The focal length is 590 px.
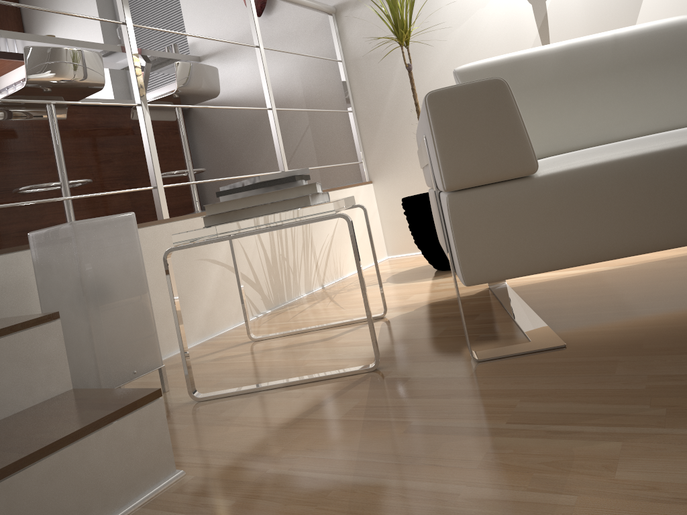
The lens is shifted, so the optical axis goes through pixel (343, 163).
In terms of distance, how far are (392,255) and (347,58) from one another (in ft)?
3.81

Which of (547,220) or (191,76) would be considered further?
(191,76)

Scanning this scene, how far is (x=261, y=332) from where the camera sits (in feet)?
6.65

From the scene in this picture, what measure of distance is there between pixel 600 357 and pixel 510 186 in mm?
380

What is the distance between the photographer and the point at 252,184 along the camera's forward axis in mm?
1498

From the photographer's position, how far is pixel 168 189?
375 centimetres

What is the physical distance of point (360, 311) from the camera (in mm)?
2042

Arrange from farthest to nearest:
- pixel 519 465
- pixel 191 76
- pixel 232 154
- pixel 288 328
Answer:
pixel 232 154 > pixel 191 76 > pixel 288 328 > pixel 519 465

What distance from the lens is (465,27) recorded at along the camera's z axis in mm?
3044

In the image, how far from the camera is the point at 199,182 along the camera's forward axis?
226cm

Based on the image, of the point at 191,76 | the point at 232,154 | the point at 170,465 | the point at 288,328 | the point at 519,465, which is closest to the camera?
the point at 519,465

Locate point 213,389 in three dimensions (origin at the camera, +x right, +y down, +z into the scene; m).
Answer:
(-0.33, 0.56, 1.47)

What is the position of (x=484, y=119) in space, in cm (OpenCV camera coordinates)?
(27, -9, 113)

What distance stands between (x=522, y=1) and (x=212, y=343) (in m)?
2.13

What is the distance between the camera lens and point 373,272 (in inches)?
115

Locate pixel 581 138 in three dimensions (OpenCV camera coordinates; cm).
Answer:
(69, -7, 170)

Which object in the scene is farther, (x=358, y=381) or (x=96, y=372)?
(x=96, y=372)

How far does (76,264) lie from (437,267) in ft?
5.09

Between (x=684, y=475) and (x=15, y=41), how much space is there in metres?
3.17

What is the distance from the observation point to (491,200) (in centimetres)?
113

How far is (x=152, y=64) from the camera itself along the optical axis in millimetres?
3800

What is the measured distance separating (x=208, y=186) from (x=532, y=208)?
3.17 meters

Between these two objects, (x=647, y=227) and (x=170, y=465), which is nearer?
(x=170, y=465)
